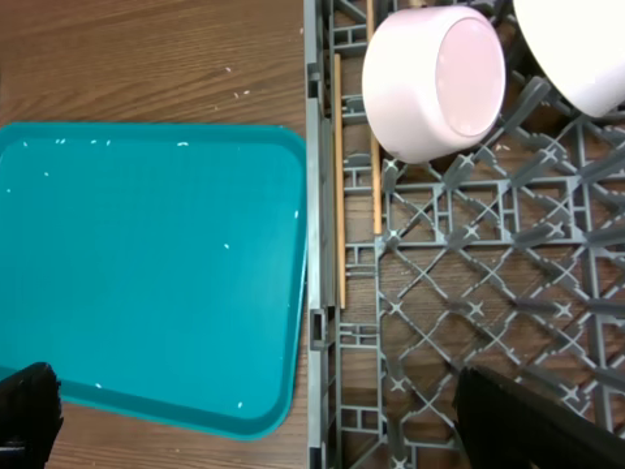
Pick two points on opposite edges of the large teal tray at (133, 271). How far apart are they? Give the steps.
True span ≈ 30.4 cm
Opposite edges: (115, 411), (151, 125)
Apparent span = √((151 − 115)² + (411 − 125)²) = 288 px
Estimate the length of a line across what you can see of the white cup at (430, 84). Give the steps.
True span ≈ 10.7 cm
Opposite edges: (362, 89), (504, 79)
Apparent span = √((504 − 362)² + (89 − 79)²) = 142 px
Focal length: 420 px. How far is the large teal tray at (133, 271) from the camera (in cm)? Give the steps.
Distance = focal length × true span ÷ apparent span = 420 × 30.4 ÷ 288 = 44.3 cm
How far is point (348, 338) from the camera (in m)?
0.381
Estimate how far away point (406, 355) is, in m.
0.366
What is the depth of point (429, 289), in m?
0.370
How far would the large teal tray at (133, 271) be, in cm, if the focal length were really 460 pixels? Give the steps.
Distance = focal length × true span ÷ apparent span = 460 × 30.4 ÷ 288 = 48.6 cm
